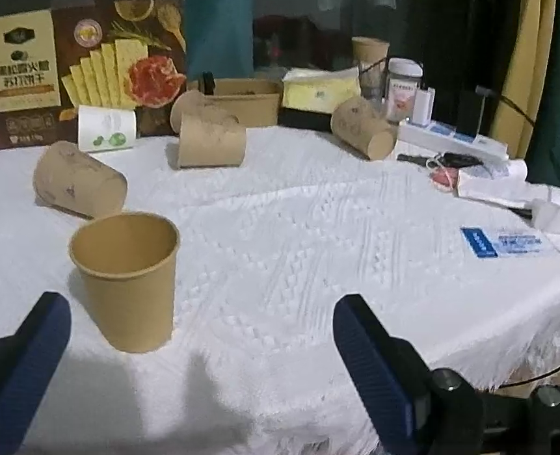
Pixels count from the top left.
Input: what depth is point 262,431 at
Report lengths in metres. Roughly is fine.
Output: 0.23 m from the camera.
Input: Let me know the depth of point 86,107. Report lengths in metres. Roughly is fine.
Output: Depth: 0.49 m.
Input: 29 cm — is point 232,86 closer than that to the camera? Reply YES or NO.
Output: NO
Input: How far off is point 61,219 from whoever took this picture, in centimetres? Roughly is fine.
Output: I'd estimate 38 cm.
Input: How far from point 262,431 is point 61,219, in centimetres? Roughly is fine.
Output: 30 cm
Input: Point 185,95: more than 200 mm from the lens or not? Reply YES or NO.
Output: YES
